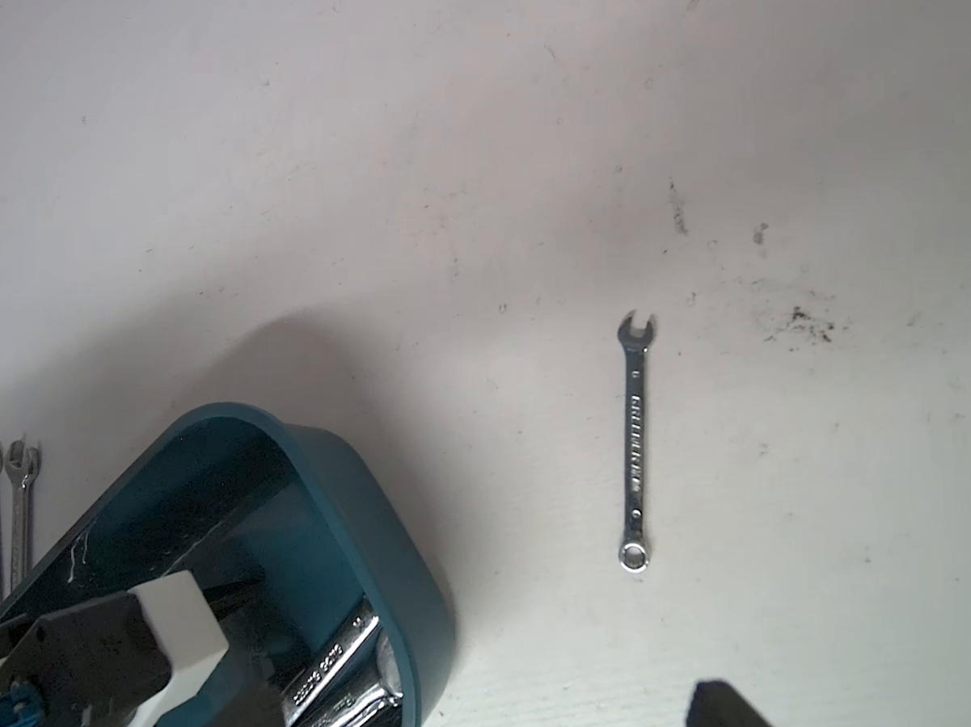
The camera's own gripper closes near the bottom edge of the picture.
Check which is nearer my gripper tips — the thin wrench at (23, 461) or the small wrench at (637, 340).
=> The small wrench is the closer one.
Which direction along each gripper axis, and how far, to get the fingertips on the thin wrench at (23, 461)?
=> You'd move 0.306 m to the left, 0.107 m down and 0.238 m forward.
